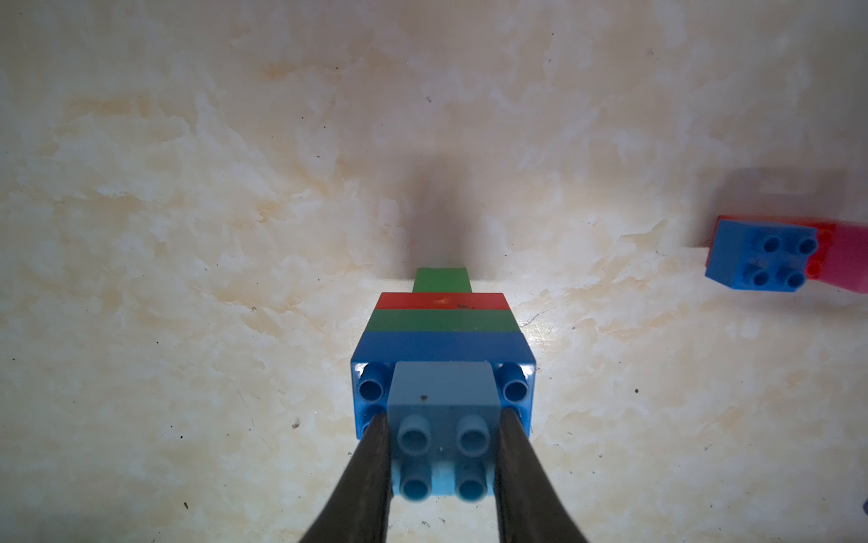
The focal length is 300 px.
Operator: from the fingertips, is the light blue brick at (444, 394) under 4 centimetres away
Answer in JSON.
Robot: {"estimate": true}
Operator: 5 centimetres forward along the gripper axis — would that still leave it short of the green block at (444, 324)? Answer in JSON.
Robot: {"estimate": false}
